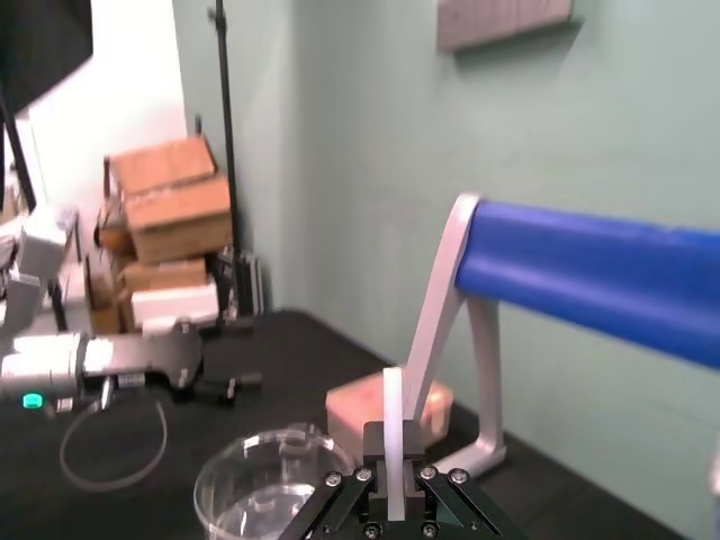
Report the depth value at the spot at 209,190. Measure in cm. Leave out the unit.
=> 176.3
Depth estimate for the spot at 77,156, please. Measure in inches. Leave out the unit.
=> 89.2
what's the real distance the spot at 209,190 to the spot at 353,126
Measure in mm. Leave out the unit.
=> 873
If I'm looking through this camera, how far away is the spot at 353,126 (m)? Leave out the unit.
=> 1.121
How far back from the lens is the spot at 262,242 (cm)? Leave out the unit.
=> 175.9
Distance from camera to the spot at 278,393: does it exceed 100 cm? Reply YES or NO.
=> NO
